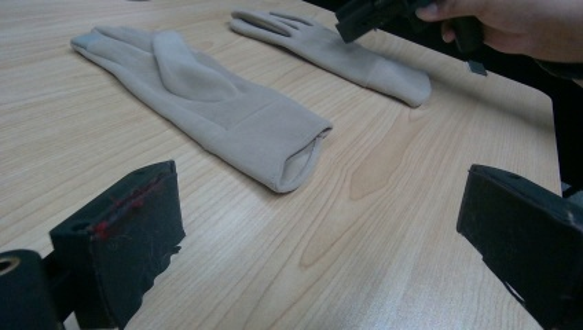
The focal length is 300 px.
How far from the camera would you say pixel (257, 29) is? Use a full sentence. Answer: Looking through the camera, pixel (257, 29) is about 354 mm away.
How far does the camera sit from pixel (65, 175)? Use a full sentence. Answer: The range from the camera to pixel (65, 175) is 162 mm.
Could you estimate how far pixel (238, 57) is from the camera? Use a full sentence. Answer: The distance from the camera to pixel (238, 57) is 310 mm.
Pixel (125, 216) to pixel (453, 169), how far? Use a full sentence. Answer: Between pixel (125, 216) and pixel (453, 169), the distance is 230 mm.
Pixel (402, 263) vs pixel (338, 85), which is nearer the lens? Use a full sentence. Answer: Out of pixel (402, 263) and pixel (338, 85), closest to the camera is pixel (402, 263).
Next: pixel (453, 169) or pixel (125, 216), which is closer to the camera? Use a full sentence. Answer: Between pixel (453, 169) and pixel (125, 216), the lens is nearest to pixel (125, 216).
